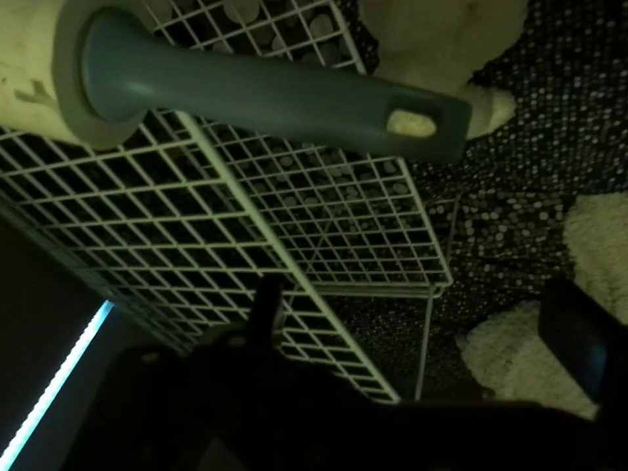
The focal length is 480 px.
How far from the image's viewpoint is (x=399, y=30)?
12.48 inches

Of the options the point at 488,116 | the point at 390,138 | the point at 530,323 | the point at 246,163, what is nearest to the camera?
the point at 390,138

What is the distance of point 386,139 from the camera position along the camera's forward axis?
156mm

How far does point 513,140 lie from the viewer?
422 millimetres

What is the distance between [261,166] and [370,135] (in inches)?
15.74

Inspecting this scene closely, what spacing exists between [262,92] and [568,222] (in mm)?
552

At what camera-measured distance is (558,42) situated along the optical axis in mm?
337

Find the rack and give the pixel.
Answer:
[255, 216]

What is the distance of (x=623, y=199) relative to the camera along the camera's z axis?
1.790ft

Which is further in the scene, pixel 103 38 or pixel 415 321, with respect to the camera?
pixel 415 321

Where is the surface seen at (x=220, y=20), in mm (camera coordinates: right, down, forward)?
(-79, -183, 412)

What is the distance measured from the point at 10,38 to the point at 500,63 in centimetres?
32.3

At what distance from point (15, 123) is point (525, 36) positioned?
0.323 m

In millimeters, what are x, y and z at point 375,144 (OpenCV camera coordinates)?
(20, -30, 158)

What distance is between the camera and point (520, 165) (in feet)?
1.463

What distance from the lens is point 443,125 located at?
0.152 meters

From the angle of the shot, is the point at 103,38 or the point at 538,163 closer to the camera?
the point at 103,38

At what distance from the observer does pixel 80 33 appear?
16.1 cm
